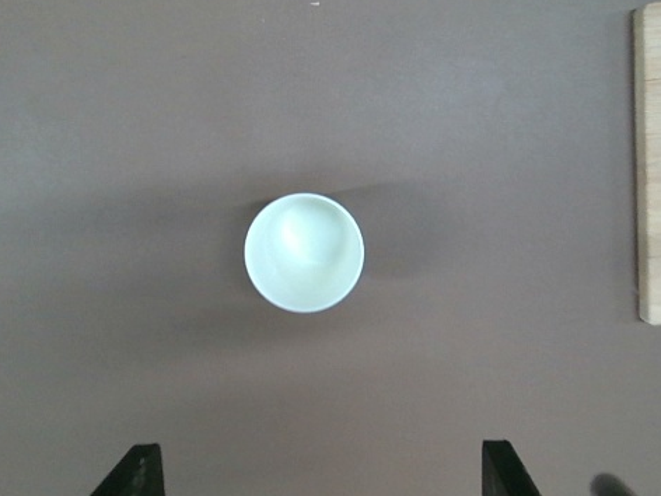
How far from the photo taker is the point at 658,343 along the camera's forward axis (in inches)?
16.63

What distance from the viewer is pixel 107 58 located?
0.408 m

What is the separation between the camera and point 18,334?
45.2 centimetres

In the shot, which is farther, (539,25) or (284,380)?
(284,380)

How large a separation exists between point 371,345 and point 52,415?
0.276m

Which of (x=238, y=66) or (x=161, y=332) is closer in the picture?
(x=238, y=66)

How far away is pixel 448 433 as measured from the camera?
17.57 inches

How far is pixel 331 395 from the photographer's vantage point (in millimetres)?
446

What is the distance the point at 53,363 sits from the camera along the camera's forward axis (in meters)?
0.455

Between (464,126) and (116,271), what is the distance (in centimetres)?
29.3

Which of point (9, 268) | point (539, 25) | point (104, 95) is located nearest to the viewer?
point (539, 25)

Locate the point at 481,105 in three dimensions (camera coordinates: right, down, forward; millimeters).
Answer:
(112, -105, 398)

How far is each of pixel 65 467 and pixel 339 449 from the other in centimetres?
23.7

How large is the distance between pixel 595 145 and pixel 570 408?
0.214 metres

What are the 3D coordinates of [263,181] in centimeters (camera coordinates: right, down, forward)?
(-5.0, -5.1, 41.8)

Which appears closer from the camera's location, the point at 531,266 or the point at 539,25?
the point at 539,25

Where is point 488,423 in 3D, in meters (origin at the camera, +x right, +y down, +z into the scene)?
(0.131, 0.147, 0.443)

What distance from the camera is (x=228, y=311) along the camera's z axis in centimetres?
43.8

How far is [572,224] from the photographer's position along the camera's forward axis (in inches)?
16.12

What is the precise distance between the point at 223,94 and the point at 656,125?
1.042ft

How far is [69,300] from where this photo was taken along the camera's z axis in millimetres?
444

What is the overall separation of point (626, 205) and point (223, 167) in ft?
1.019

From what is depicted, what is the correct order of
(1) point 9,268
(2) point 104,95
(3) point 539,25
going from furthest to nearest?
(1) point 9,268 → (2) point 104,95 → (3) point 539,25
